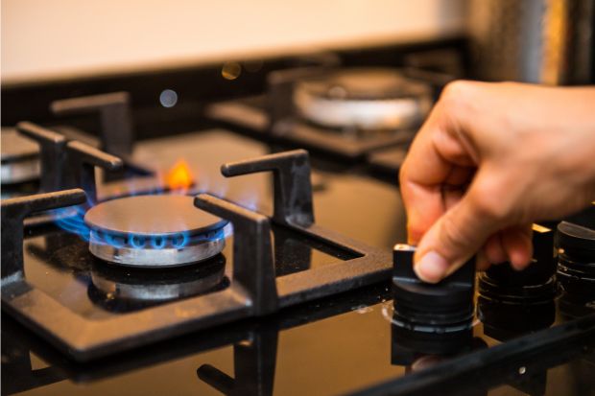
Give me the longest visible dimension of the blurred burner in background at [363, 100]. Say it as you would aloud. Eleven centimetres
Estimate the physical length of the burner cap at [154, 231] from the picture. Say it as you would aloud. Seven centimetres
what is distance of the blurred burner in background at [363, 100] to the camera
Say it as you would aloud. One hundred seven centimetres
